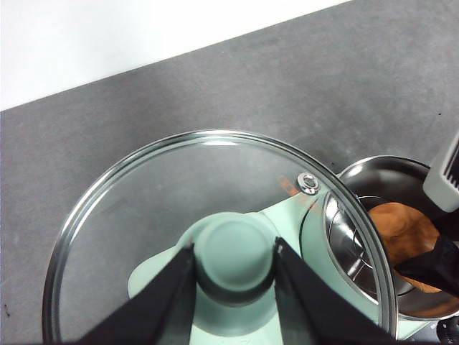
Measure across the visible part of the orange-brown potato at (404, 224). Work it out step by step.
Real span: about 5.3 cm
Opposite edges: (395, 202), (417, 254)
Apparent span = sqrt((417 - 395)^2 + (254 - 202)^2) = 56 px
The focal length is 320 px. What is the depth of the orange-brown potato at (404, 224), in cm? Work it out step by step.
Depth = focal length * real span / apparent span = 320 * 5.3 / 56 = 30.3 cm
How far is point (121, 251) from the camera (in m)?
0.42
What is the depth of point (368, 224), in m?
0.17
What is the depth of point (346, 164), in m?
0.49
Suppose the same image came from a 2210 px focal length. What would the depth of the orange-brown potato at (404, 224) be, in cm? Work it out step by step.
Depth = focal length * real span / apparent span = 2210 * 5.3 / 56 = 209.2 cm
